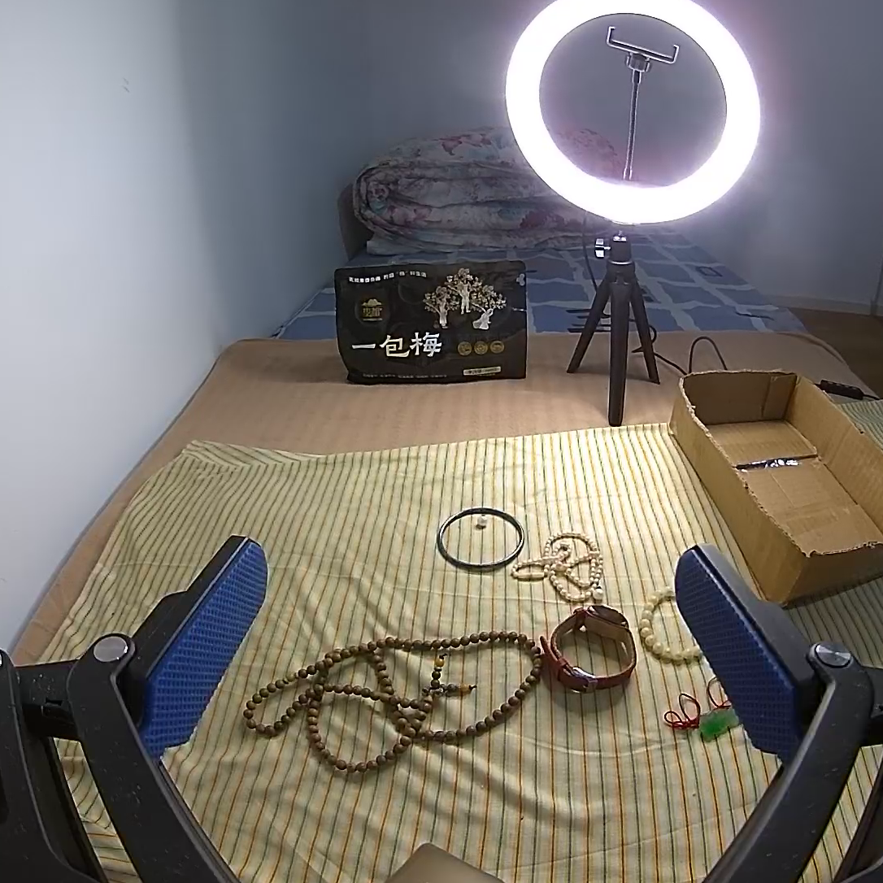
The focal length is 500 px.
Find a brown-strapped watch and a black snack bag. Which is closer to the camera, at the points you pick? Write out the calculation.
Brown-strapped watch: pixel (602, 621), depth: about 30.1 cm
Black snack bag: pixel (407, 320), depth: about 61.0 cm
Comparison: 30.1 < 61.0
Closer: brown-strapped watch
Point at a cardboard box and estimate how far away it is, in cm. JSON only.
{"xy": [819, 511], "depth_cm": 37.2}
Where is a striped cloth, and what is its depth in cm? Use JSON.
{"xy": [593, 808], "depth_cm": 20.3}
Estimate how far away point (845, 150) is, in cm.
141.7
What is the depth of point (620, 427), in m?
0.521
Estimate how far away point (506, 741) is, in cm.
24.9
